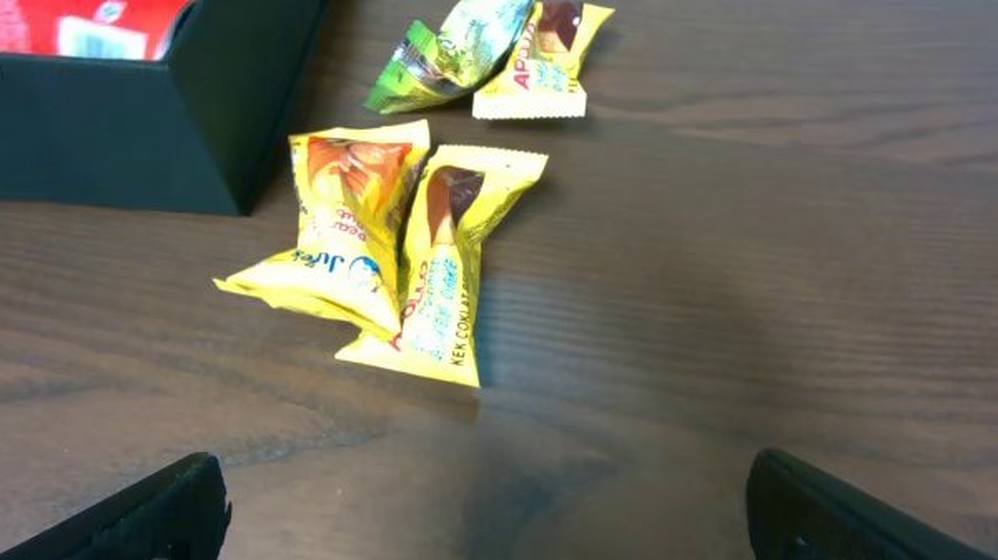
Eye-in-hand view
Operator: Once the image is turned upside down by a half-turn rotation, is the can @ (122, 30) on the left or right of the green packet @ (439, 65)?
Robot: Right
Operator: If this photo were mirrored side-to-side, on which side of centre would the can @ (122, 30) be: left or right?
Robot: Right
